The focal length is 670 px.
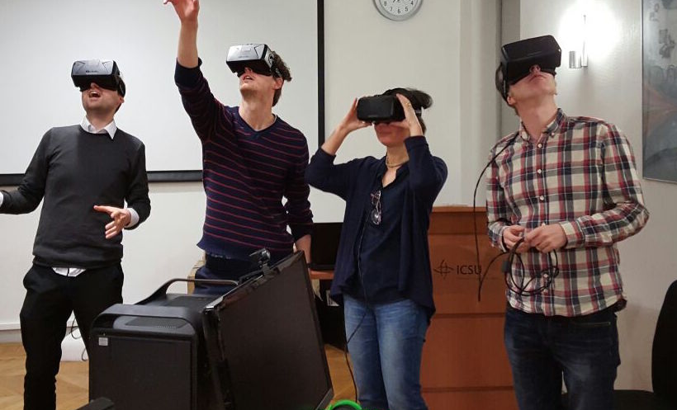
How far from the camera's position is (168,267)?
15.5 ft

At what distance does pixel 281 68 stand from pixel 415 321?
0.92 m

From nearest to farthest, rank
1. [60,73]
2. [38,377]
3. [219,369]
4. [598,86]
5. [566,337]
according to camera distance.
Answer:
[219,369] < [566,337] < [38,377] < [598,86] < [60,73]

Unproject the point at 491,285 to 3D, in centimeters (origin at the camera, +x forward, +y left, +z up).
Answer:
(278, -63, -33)

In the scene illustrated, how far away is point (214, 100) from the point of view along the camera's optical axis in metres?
1.98

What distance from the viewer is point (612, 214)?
1858mm

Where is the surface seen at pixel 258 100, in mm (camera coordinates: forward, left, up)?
(2115, 256, 333)

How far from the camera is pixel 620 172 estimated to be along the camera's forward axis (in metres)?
1.88

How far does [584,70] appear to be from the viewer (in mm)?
3370

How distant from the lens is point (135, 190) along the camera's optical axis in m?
2.73

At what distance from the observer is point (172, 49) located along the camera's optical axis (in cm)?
457

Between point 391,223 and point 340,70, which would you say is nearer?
point 391,223

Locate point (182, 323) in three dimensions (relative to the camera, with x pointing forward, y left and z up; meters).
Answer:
(1.11, 0.26, -0.20)

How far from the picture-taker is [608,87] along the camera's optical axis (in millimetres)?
3151

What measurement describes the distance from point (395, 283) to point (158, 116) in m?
3.04

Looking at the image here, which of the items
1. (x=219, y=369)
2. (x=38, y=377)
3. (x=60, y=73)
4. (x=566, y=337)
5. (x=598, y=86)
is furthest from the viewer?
(x=60, y=73)

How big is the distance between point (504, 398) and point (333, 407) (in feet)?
5.32

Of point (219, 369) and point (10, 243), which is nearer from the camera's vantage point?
point (219, 369)

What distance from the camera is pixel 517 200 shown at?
204 cm

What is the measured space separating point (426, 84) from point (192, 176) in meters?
1.83

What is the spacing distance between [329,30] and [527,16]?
1448 millimetres

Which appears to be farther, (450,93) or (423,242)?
(450,93)

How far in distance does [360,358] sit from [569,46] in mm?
2213
